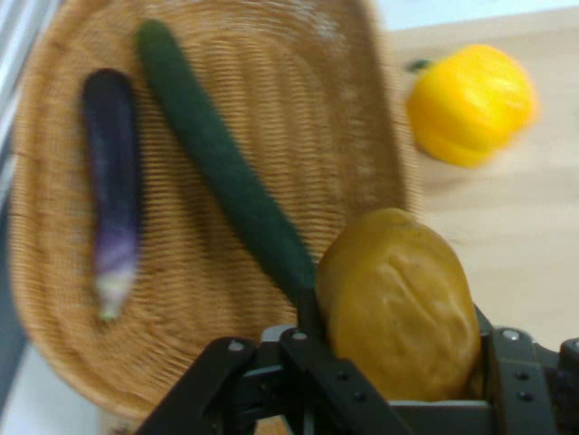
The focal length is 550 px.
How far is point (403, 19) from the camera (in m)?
0.46
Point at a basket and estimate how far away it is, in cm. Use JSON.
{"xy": [316, 110], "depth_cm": 43.5}
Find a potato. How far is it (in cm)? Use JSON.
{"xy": [397, 304], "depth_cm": 13.9}
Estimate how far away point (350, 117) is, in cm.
41.6
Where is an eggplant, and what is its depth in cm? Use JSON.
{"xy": [113, 181], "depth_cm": 40.8}
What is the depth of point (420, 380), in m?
0.13
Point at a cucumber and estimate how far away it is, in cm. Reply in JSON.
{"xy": [222, 158], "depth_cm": 37.8}
